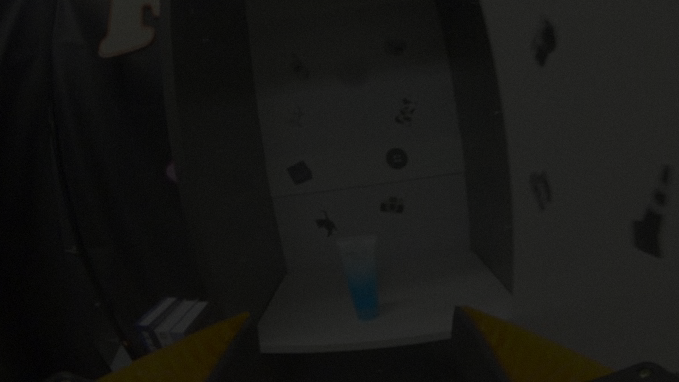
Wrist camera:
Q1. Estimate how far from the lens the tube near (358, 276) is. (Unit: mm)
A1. 471 millimetres.

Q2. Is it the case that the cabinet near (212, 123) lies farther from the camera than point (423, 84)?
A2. No.

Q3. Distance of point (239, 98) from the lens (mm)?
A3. 575 millimetres.

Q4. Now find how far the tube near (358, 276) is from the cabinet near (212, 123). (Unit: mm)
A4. 296 millimetres.

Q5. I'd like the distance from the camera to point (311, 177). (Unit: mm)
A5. 690 millimetres.

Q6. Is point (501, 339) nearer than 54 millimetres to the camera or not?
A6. No.

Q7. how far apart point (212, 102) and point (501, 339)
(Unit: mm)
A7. 456 millimetres.

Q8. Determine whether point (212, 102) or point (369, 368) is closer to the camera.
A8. Point (212, 102).

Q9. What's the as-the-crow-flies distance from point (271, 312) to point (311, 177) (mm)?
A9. 293 millimetres.

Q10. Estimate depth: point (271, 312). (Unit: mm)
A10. 519 millimetres.

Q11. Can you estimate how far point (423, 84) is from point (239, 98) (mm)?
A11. 337 millimetres.

